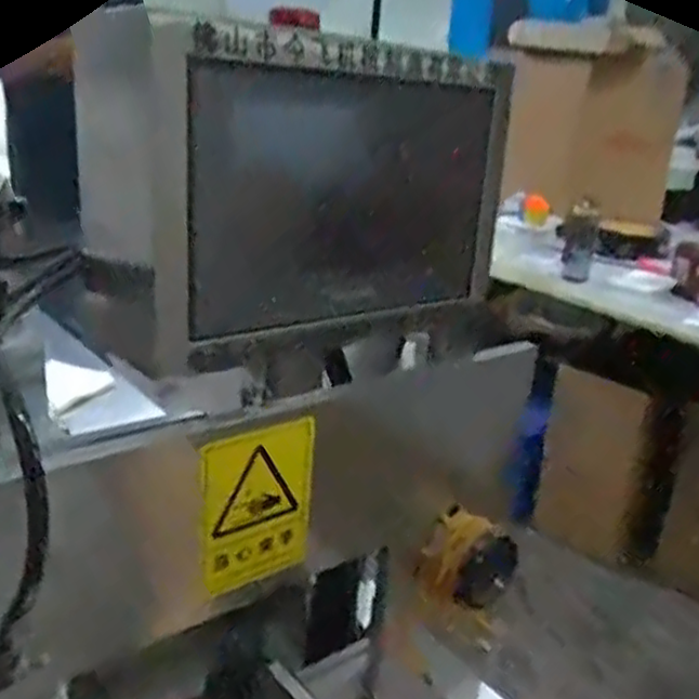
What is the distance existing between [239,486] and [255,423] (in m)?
0.03

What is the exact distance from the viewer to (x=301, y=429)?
353 mm

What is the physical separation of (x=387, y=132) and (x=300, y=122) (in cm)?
6.4

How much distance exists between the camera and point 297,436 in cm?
35.3

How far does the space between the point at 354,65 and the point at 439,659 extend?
45.3 centimetres

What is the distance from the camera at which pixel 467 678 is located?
1.967ft

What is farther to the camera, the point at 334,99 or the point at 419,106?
the point at 419,106

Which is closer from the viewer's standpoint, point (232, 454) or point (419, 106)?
point (232, 454)

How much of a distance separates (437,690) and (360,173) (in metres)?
0.40

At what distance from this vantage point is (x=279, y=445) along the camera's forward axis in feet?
1.14

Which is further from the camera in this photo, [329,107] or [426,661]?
[426,661]

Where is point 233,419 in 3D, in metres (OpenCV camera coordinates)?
(-0.053, 0.032, 0.342)

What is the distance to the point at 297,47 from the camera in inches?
13.78

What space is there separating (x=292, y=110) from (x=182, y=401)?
0.15 metres

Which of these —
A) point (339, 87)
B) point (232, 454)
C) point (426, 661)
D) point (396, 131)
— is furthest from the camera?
point (426, 661)

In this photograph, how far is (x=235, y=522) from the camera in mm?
349

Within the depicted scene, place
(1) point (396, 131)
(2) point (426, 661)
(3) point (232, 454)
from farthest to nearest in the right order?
(2) point (426, 661) → (1) point (396, 131) → (3) point (232, 454)

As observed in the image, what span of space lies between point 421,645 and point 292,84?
17.43 inches

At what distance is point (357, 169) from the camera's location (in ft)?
1.39

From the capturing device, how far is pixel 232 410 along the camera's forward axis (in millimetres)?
342

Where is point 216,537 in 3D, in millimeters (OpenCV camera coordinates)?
(-61, 86, 346)

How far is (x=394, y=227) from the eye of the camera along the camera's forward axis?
472mm

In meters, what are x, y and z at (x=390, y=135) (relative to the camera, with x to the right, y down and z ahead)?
(0.023, -0.120, 0.425)
